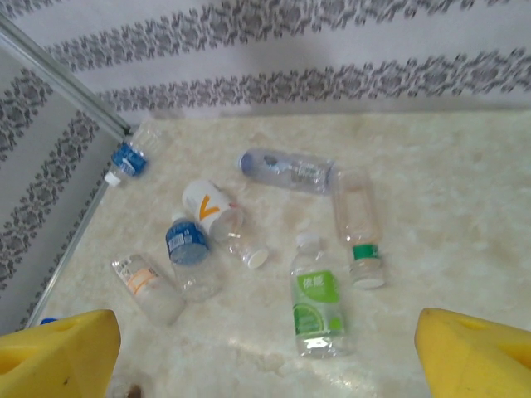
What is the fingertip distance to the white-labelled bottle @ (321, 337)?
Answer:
About 12.8 inches.
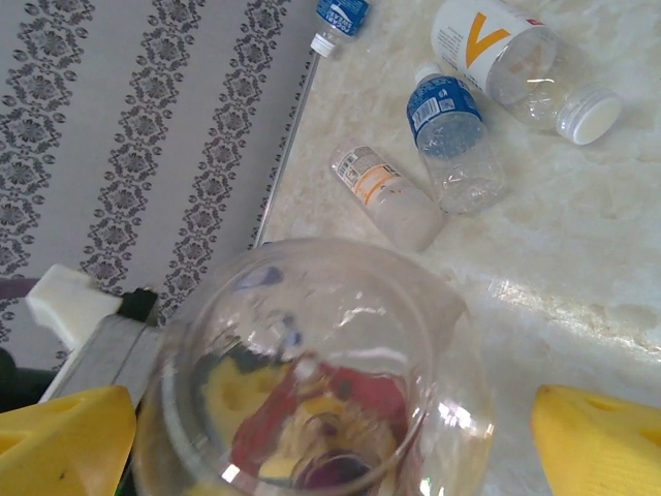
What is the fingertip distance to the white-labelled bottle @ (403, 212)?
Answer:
About 12.4 inches.
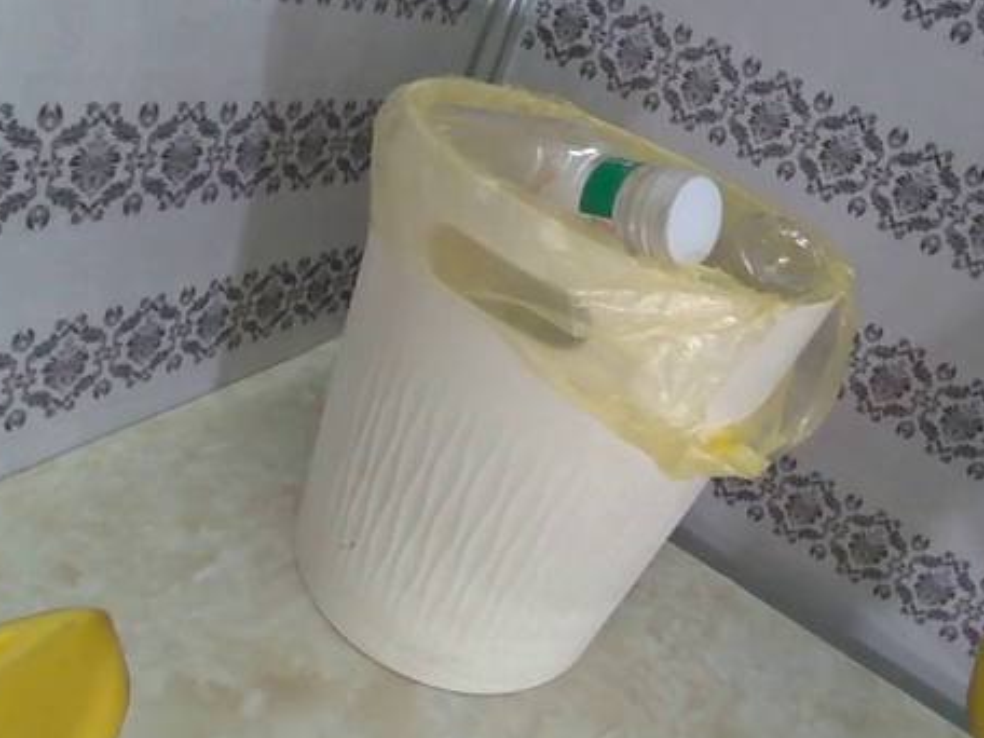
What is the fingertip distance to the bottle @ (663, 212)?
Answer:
About 10.1 inches.
